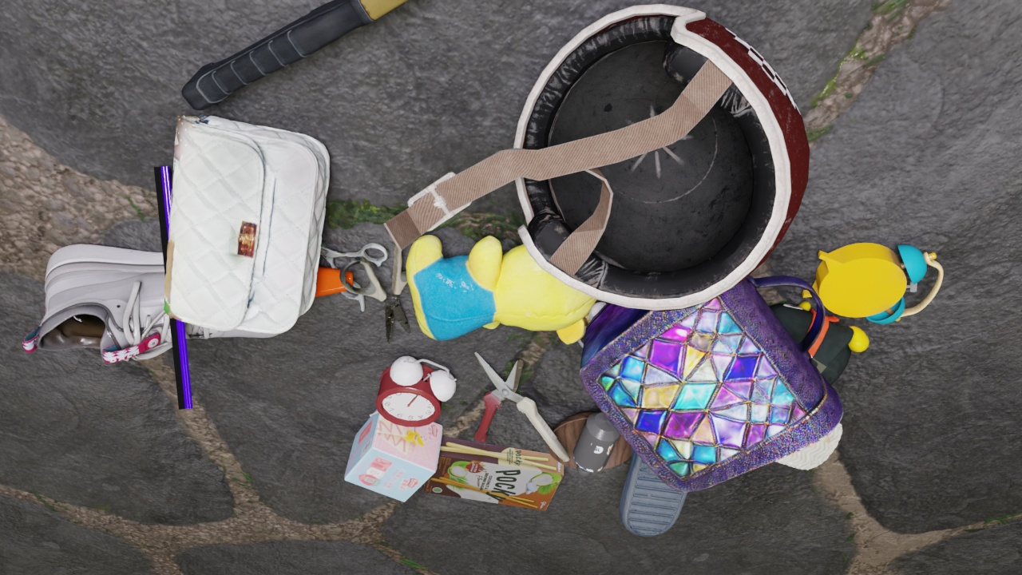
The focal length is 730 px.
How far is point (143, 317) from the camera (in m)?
0.744
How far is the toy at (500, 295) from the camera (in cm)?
77.7
